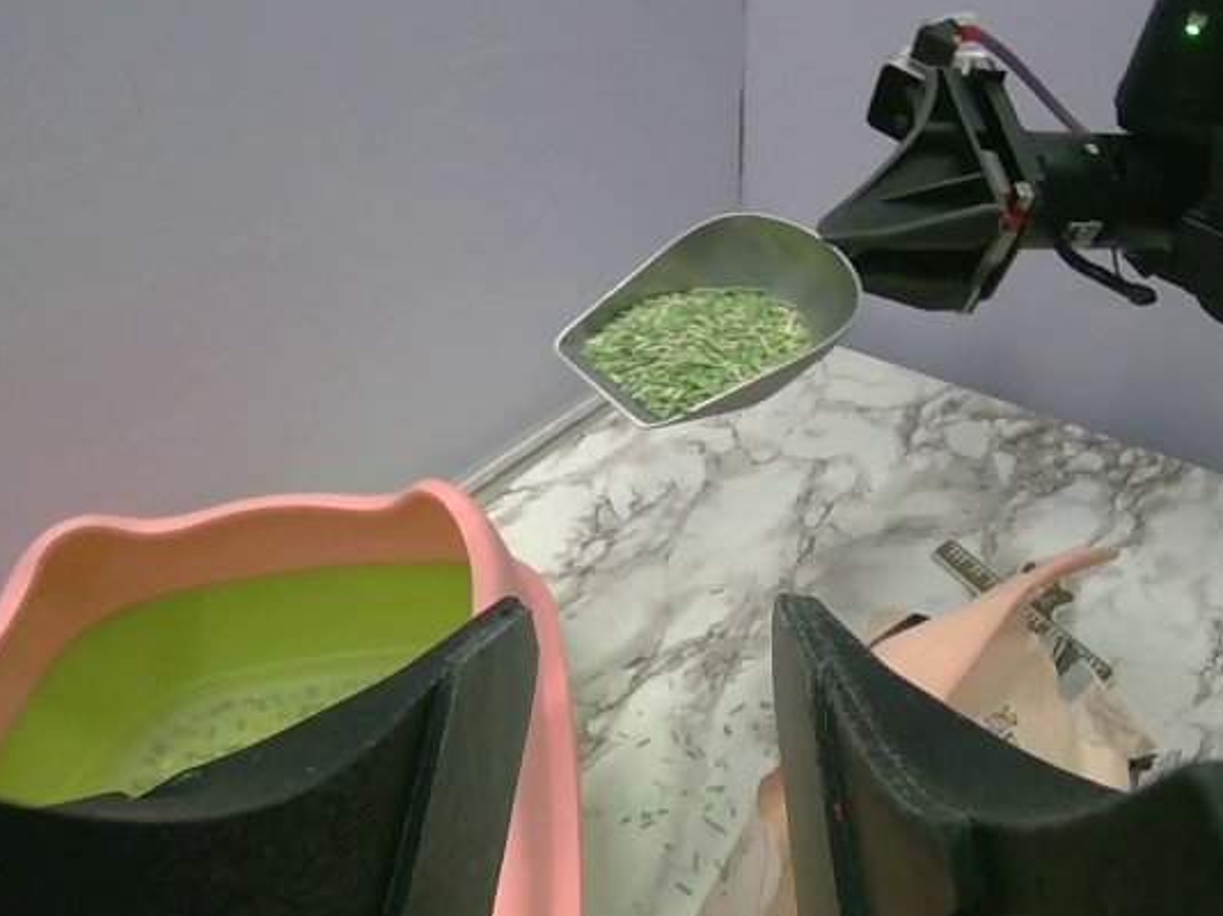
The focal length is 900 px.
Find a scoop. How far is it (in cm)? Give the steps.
Position in the image: (766, 253)
Edge pixels: (657, 252), (774, 392)
Size in pixels = sqrt((774 - 657)^2 + (392 - 252)^2) = 182 px
Real size ≈ 7.7 cm
Distance from the camera = focal length * real size / size in pixels = 900 * 7.7 / 182 = 38.1 cm
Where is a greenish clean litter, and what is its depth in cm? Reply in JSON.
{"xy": [674, 353], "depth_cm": 34.9}
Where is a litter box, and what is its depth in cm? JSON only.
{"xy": [150, 646], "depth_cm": 51.4}
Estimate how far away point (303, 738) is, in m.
0.087
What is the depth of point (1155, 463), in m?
0.730
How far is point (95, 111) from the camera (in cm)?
42.8
